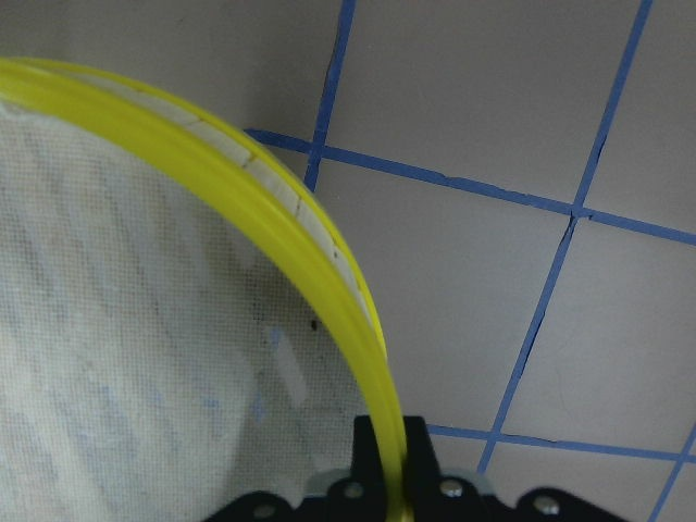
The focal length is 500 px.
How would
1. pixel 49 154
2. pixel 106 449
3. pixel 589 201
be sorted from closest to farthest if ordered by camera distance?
pixel 49 154 < pixel 106 449 < pixel 589 201

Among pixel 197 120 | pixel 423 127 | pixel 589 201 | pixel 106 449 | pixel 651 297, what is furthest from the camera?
pixel 651 297

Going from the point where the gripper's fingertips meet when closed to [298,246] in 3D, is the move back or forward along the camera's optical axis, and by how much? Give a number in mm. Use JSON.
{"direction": "back", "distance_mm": 49}

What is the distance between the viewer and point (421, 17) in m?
0.384

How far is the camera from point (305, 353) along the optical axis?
184 mm

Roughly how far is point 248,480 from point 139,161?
0.128 meters

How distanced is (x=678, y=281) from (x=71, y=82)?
1.775ft

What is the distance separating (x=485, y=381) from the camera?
491 millimetres

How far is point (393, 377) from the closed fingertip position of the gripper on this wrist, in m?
0.320

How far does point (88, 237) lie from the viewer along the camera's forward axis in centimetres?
17.0

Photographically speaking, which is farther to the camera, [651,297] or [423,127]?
[651,297]

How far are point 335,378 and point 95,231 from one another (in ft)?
0.319

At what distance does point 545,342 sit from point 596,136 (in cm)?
19.6

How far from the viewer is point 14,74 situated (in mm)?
102

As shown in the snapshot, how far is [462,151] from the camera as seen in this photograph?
42.0cm

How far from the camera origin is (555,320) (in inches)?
18.97

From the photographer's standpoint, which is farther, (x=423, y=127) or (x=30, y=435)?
(x=423, y=127)

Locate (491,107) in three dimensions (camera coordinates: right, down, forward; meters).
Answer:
(0.112, -0.124, 0.412)

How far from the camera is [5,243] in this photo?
0.565 ft

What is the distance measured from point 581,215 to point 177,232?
38.9 cm

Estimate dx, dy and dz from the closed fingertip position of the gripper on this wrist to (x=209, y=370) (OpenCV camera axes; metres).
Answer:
(-0.065, -0.018, 0.028)

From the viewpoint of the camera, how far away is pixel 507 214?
442mm

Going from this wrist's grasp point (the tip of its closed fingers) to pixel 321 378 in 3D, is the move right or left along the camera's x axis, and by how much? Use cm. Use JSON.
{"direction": "left", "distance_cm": 2.3}

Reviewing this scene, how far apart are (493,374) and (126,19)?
432 millimetres

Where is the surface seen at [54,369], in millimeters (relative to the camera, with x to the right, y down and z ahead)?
(-113, 42, 189)

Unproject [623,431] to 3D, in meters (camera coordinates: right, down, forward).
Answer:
(0.288, 0.186, 0.536)

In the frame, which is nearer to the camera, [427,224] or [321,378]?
[321,378]
